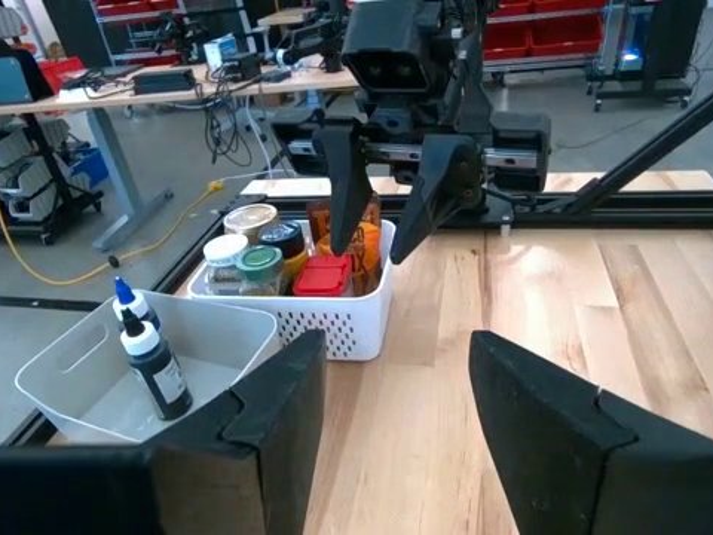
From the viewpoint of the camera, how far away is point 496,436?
90 mm

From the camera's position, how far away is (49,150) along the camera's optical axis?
8.894 feet

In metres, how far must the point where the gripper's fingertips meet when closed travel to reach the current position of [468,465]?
0.303

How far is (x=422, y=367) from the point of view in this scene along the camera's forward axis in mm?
461

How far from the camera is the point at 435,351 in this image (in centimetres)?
47.7

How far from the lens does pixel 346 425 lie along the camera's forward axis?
1.359 feet

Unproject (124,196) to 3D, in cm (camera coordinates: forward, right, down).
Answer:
(283.5, -137.5, -41.6)

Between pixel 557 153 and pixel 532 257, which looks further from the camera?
pixel 557 153

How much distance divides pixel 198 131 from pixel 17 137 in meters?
1.797

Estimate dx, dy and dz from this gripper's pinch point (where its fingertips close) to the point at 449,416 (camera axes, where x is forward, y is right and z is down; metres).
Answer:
(0.300, 0.069, 0.108)

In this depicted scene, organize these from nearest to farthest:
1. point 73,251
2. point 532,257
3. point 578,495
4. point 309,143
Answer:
point 578,495
point 309,143
point 532,257
point 73,251

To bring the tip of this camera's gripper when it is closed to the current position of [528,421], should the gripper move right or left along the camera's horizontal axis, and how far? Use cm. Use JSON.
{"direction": "right", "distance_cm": 1.7}

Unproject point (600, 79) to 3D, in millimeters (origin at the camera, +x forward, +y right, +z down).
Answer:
(3680, 1878, -1444)

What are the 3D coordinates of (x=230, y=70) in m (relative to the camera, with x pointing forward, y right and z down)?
(2.054, -0.537, -0.840)

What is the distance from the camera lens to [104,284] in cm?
233.1

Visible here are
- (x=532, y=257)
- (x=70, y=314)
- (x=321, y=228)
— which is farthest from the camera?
(x=70, y=314)

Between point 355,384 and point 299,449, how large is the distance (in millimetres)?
383

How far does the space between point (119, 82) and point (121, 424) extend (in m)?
2.242

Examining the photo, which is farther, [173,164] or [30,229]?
[173,164]

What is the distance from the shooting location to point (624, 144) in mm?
2994

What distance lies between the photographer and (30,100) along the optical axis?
219.6cm

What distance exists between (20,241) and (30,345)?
3.659 ft

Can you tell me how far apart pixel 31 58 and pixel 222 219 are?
2.114 meters

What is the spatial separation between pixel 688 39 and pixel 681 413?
13.132 ft

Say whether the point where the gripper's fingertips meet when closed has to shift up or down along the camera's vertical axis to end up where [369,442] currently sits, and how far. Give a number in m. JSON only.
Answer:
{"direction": "down", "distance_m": 0.125}

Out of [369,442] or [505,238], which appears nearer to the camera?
[369,442]

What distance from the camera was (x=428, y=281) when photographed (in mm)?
578
